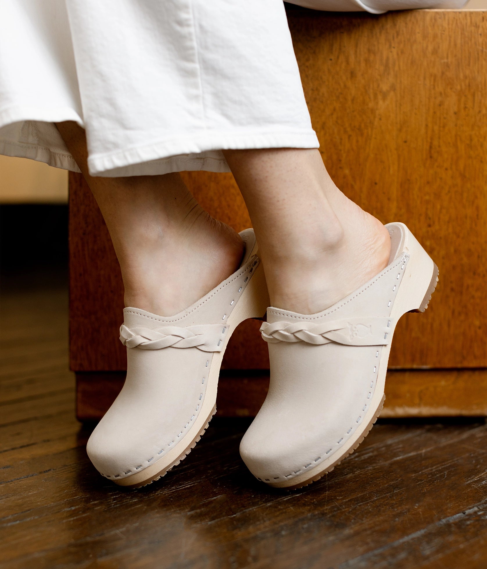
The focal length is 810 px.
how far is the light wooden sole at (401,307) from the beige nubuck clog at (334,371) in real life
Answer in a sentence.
The distance of the beige nubuck clog at (334,371) from the light wooden sole at (401,307) is about 8.4 cm.
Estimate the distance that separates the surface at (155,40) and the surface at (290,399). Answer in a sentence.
The actual distance between the surface at (155,40) and the surface at (290,399) is close to 27.4 cm.
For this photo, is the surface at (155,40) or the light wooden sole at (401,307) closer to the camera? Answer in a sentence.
Looking at the surface at (155,40) and the light wooden sole at (401,307), what sits nearer the lens is the surface at (155,40).
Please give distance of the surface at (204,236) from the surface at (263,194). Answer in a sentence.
In the real scene, the surface at (204,236) and the surface at (263,194) are separated by 8.9 cm, point to point.
